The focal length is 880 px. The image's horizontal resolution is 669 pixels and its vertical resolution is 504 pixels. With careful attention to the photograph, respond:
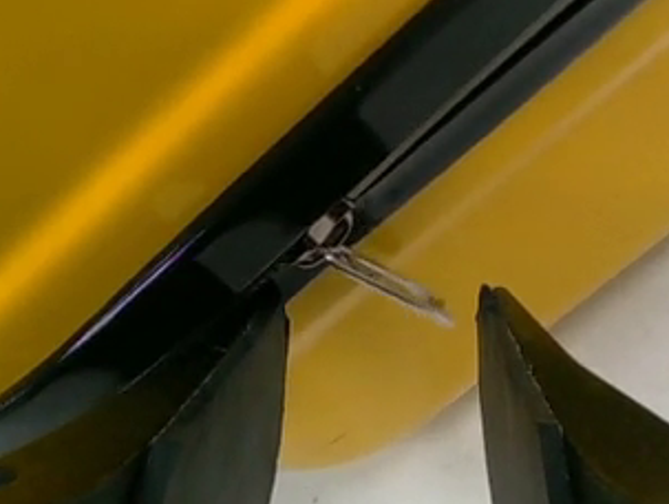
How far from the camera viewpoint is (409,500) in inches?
9.44

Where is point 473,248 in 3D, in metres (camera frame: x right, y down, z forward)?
(0.027, -0.001, 0.168)

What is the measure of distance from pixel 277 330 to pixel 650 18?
3.27 inches

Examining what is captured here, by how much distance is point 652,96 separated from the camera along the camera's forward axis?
0.16 m

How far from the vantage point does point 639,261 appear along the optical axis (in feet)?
0.75

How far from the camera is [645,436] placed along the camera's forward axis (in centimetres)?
8.4

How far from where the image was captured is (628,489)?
68mm

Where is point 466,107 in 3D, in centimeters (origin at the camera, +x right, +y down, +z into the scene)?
(2.1, -2.3, 13.5)

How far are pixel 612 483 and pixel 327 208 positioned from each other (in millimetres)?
69

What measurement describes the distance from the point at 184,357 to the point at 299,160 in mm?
31

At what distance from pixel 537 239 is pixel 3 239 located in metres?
0.10

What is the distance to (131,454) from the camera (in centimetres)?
8.4

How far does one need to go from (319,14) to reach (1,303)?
59mm

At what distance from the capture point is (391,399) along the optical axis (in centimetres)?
19.7

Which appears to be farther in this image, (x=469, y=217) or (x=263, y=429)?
(x=469, y=217)

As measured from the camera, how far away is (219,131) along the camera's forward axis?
0.392 ft

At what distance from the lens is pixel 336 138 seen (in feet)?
0.41

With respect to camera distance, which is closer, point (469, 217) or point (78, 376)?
point (78, 376)

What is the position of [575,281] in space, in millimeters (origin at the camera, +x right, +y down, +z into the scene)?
(56, 7, 198)
